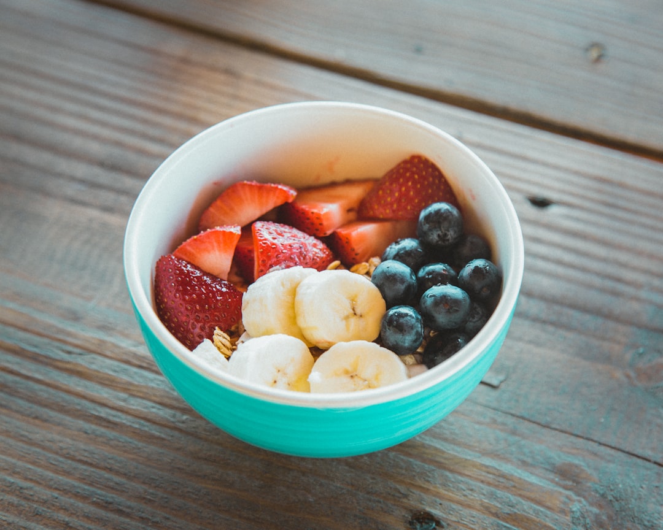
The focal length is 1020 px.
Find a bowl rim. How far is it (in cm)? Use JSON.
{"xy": [325, 399], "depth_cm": 29.8}
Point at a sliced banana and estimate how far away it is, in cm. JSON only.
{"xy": [356, 368], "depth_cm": 32.9}
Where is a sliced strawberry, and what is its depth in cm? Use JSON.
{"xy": [407, 191], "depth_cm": 38.1}
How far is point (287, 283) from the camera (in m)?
0.35
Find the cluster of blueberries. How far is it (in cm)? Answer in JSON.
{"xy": [436, 287], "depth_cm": 33.9}
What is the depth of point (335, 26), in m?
0.50
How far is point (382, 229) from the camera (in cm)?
38.5
